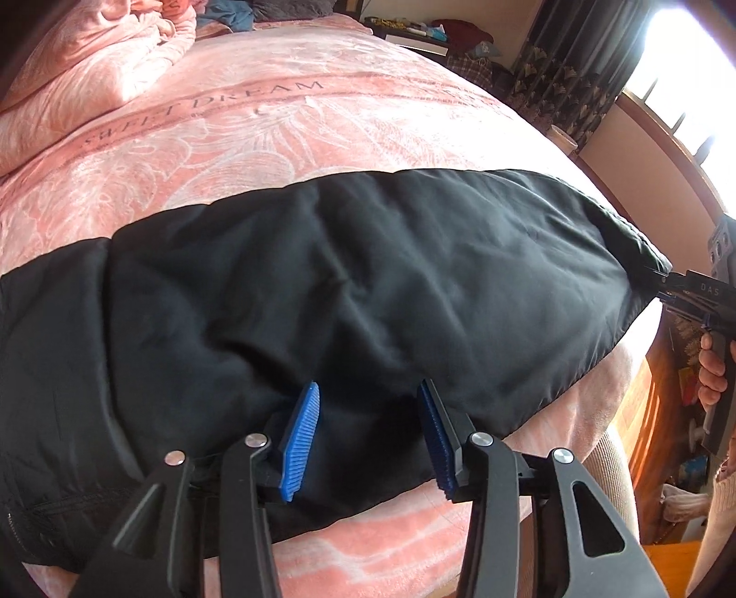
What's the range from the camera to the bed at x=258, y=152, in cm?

It's about 22.4 cm away.

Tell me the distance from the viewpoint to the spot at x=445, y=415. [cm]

Estimated at 8.9 cm.

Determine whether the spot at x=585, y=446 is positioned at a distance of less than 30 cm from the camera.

yes

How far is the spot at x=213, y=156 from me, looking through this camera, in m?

Maybe 0.215 m.

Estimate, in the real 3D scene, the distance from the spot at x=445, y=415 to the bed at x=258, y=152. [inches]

Close to 10.5 in.

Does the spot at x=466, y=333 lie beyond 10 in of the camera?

no

